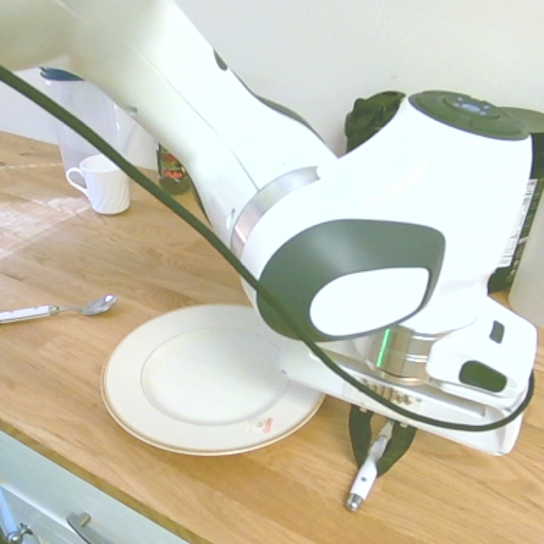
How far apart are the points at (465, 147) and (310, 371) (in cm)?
23.5
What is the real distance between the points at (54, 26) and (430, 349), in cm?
28.6
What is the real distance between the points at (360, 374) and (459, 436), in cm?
9.0
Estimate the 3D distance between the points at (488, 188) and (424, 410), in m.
0.198
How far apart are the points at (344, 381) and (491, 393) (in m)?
0.116
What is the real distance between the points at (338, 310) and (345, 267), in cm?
2.9
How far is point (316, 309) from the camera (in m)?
0.303
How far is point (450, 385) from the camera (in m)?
0.404
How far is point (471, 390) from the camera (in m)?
0.399
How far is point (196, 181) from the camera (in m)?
0.371
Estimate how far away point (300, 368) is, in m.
0.484
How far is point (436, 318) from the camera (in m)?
0.362
